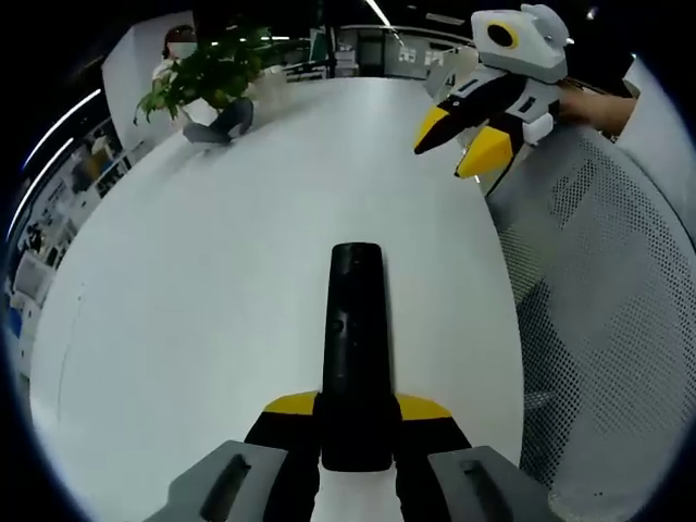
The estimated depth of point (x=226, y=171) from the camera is 288 millimeters.
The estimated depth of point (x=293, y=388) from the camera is 130 millimeters.
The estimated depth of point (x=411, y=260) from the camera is 184 millimeters.
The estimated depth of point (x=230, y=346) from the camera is 144 millimeters.
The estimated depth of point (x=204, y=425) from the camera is 109 millimeters.
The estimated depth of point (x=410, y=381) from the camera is 132 millimeters.
